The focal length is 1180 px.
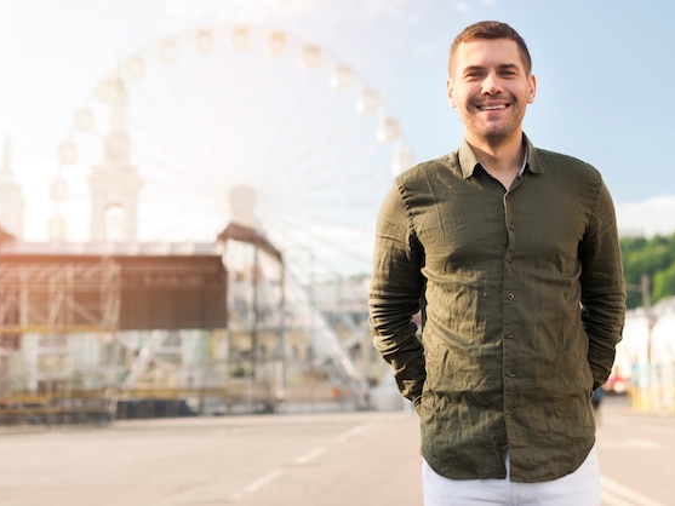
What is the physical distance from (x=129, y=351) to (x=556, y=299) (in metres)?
62.1

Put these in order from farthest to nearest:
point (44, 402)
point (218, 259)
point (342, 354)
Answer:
point (342, 354), point (218, 259), point (44, 402)

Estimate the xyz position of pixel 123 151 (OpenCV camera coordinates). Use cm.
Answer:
(-1381, -652, 7593)

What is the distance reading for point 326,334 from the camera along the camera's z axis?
52.3 meters

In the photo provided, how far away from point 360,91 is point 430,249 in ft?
142

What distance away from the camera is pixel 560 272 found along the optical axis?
2.44 m

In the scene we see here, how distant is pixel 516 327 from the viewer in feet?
7.75

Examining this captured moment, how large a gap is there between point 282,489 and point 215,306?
3354 cm

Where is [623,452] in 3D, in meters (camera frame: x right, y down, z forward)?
(3.58, 2.50, 14.74)

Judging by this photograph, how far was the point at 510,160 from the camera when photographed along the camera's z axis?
255cm

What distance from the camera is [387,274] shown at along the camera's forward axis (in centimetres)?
262

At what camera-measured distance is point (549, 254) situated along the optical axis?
2416mm

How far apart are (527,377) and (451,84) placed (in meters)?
0.70

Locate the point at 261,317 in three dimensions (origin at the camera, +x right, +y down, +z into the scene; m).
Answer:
(-3.95, 3.36, 61.05)

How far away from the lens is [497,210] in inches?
95.3

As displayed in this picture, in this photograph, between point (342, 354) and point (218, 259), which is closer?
point (218, 259)

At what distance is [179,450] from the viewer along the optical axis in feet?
57.9

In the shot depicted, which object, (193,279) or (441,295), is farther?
(193,279)

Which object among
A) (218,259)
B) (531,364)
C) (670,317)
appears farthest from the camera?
(670,317)

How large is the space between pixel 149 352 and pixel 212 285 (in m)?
9.64

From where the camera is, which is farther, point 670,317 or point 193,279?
point 670,317

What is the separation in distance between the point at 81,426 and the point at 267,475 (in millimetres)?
21504

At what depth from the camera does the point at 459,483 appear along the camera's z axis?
7.79 ft
